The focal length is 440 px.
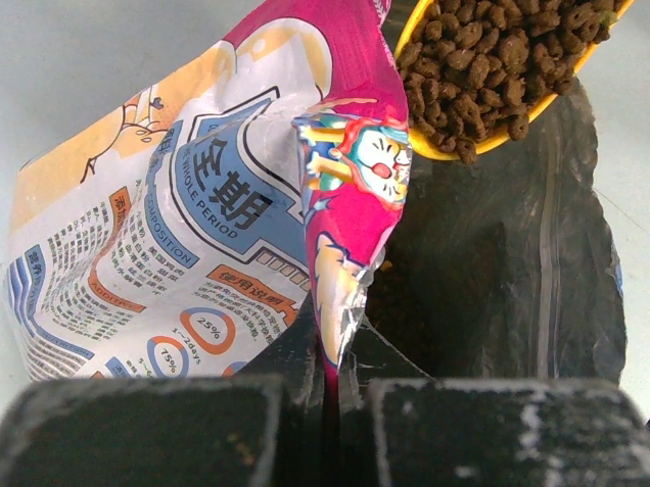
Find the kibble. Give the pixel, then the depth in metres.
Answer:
(497,55), 0.144 metres

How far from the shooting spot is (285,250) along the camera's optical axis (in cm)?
14.1

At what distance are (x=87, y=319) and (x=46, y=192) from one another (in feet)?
0.24

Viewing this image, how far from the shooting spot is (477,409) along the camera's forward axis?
0.106ft

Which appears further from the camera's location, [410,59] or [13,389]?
[13,389]

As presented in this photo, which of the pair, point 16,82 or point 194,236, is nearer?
point 194,236

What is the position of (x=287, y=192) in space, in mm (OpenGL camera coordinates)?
(-11, 15, -128)

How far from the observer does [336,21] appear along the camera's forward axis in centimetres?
14.1

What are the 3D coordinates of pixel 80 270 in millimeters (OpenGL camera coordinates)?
(-108, -12, -197)

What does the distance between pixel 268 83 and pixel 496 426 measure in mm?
146

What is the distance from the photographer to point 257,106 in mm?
154

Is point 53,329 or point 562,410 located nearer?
point 562,410

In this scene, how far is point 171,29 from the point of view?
39.9 cm

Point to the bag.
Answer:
(405, 305)

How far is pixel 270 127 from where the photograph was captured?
0.410ft

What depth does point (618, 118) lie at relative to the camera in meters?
0.36

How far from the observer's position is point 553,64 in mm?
143

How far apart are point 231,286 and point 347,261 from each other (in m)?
0.07

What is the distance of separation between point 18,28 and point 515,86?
463mm
